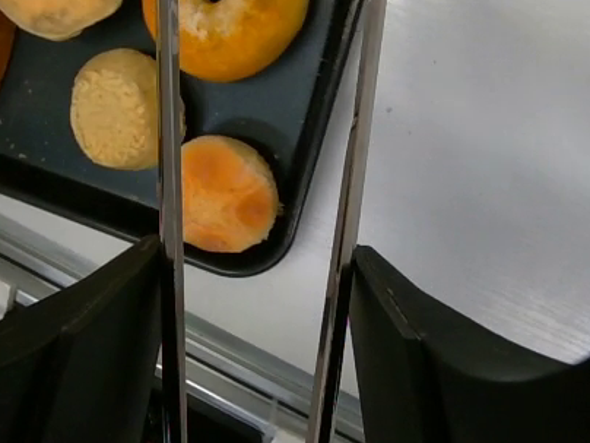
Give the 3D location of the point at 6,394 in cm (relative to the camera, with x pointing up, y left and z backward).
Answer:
(-2.0, 3.3, -6.5)

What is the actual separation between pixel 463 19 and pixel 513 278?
0.140 m

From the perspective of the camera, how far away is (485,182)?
0.992 feet

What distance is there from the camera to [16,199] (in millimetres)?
348

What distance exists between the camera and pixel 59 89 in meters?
0.340

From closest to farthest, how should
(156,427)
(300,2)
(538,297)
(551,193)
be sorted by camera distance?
(300,2) → (551,193) → (538,297) → (156,427)

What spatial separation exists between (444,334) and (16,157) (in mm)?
347

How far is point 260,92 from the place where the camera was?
31.2 cm

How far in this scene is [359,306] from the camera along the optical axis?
125 millimetres

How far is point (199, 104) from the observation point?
32.4 cm

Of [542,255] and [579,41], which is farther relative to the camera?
[542,255]

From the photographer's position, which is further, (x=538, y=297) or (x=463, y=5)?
(x=538, y=297)

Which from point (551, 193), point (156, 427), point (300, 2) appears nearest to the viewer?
point (300, 2)

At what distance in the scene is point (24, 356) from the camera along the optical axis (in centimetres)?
7.2

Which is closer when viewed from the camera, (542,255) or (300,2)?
(300,2)

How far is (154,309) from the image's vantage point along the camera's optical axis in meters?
0.134

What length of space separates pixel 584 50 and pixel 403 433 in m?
0.251

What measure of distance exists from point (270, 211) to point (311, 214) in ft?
0.108

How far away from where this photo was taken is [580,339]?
0.320 m

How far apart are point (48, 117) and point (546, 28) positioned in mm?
285

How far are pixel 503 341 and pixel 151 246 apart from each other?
0.085 meters

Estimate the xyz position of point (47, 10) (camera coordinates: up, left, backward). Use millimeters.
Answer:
(107, 126, -282)

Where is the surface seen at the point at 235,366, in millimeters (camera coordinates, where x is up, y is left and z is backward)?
(-94, 39, -381)
